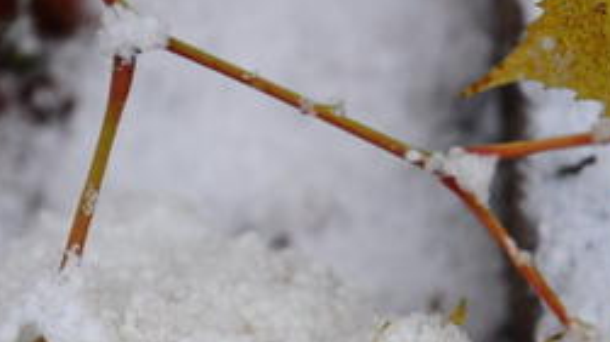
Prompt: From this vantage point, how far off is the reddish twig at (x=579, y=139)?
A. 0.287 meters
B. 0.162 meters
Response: A. 0.287 meters

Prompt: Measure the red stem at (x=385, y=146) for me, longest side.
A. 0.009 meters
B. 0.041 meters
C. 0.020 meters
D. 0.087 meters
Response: D. 0.087 meters

